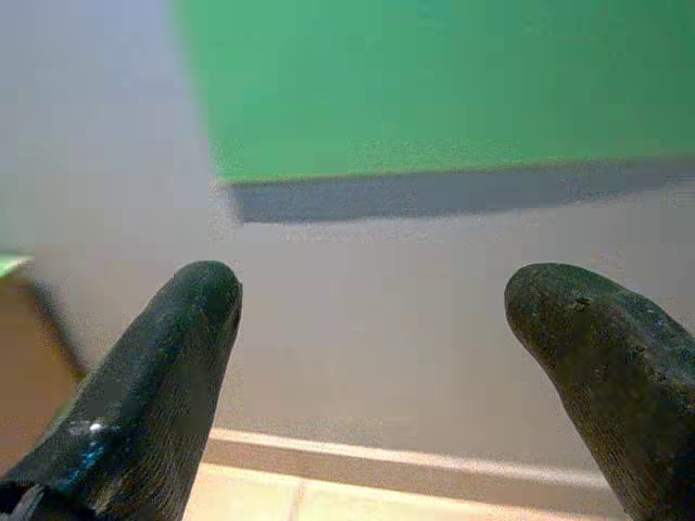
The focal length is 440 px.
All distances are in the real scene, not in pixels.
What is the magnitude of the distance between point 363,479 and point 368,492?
2.6 cm

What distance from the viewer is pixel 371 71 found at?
15.77 inches

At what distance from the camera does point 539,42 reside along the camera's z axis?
356 millimetres

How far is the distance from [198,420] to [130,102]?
0.506 meters

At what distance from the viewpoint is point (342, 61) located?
402 millimetres

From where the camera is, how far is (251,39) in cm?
40.9

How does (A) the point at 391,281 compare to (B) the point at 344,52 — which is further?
(A) the point at 391,281

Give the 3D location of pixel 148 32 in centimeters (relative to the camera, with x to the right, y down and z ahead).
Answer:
(-20.0, -22.3, 43.8)

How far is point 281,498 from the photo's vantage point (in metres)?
0.803

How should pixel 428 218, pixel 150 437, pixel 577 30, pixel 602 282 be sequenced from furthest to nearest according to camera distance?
pixel 428 218 → pixel 577 30 → pixel 602 282 → pixel 150 437

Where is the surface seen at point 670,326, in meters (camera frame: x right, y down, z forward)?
(0.050, 0.011, 0.067)

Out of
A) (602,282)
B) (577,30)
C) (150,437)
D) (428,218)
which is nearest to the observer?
(150,437)

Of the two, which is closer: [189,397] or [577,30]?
[189,397]

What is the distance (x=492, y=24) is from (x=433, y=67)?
5.6 centimetres

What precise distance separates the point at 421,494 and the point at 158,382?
84.1cm

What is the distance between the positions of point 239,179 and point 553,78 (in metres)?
0.330

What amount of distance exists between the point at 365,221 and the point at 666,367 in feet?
1.462

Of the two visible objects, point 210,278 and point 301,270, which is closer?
point 210,278

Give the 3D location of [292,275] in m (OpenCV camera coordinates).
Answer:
(-0.072, 0.026, 0.576)

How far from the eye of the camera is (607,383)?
7.2 centimetres

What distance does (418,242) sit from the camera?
1.646 ft

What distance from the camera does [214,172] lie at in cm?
51.0

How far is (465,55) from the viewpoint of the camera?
37.5cm
